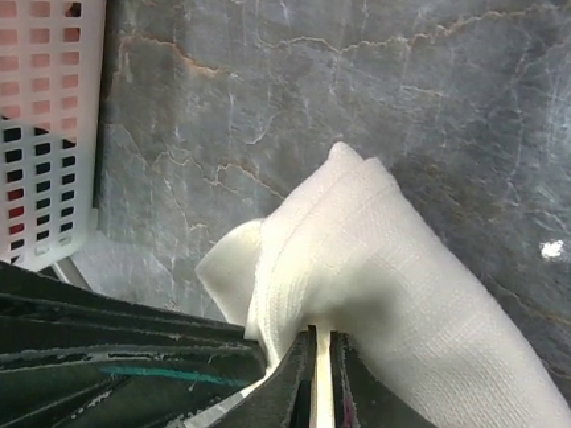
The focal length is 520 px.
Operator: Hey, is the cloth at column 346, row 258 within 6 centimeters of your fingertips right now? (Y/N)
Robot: Y
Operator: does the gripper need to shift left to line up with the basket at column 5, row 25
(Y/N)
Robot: Y
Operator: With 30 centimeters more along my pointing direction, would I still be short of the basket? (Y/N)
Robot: N
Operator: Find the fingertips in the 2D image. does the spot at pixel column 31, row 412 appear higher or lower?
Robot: lower
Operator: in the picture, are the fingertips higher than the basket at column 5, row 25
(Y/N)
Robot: N
